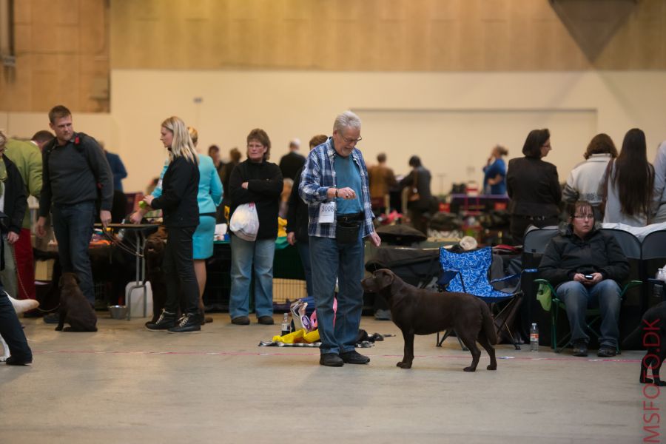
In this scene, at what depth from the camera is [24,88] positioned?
35.9m

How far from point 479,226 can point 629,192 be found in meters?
14.1

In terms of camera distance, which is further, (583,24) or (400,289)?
(583,24)

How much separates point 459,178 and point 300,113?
3.38m

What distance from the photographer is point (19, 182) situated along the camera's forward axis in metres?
14.7

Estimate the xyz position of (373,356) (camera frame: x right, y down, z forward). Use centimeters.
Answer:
(27, 89, 1254)

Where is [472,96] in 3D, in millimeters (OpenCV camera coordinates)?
(2663, -2394, 36062)

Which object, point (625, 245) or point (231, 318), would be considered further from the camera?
point (231, 318)

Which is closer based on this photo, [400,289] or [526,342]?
[400,289]

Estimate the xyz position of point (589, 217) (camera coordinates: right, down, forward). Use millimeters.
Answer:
(1777, -28, 13094)

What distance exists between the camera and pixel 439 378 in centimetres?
1087

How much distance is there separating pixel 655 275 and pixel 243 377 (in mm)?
3699

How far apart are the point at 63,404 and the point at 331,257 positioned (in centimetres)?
266

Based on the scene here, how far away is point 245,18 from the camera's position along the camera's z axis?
3597cm

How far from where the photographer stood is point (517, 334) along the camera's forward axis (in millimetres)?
13930

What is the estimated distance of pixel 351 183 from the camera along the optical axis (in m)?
11.5

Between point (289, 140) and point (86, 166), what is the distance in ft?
69.1

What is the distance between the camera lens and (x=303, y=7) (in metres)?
36.0

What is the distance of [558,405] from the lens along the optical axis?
936cm

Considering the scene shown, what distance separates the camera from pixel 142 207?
15586mm

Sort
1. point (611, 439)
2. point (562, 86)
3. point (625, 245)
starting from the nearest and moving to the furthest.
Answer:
point (611, 439), point (625, 245), point (562, 86)

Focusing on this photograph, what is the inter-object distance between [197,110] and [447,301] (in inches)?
985

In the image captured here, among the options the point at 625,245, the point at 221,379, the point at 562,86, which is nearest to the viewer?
the point at 221,379
